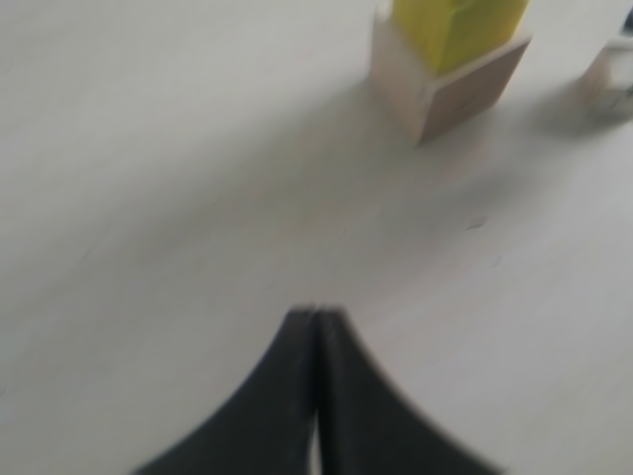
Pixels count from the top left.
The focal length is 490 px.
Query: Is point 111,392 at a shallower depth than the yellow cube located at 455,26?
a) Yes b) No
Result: b
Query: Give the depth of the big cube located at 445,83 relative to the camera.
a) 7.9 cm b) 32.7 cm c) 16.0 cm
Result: b
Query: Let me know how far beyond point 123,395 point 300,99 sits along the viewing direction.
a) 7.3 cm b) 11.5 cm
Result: a
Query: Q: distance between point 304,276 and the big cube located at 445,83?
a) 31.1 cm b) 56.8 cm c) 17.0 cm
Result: c
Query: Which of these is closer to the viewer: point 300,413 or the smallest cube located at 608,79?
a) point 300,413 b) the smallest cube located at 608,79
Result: a
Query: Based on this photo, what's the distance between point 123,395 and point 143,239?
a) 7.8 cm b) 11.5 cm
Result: b
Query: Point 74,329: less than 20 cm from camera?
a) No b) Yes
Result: a
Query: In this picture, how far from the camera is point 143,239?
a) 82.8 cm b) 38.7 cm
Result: b
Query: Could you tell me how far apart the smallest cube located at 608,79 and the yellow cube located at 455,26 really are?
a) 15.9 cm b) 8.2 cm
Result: a
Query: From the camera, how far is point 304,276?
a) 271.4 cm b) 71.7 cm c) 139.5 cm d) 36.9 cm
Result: d
